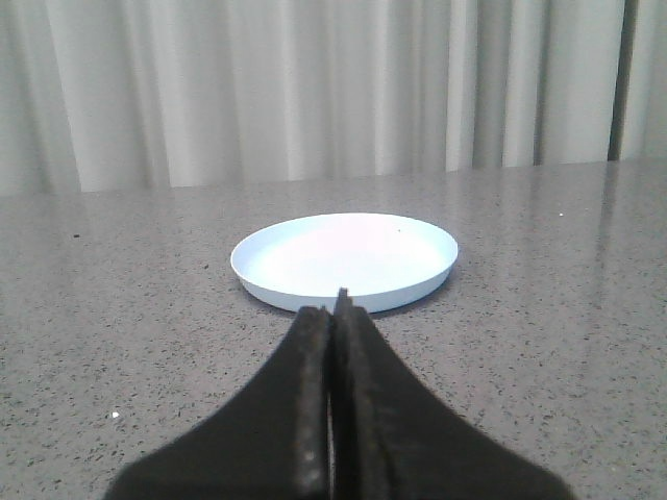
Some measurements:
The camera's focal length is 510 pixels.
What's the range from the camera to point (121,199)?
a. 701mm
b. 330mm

a

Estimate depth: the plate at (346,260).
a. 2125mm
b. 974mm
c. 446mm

c

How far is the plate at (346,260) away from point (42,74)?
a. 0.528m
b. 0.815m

a

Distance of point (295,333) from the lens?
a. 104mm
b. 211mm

a

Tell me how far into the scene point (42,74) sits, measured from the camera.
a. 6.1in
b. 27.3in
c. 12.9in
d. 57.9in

b

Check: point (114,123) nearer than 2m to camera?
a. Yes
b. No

a

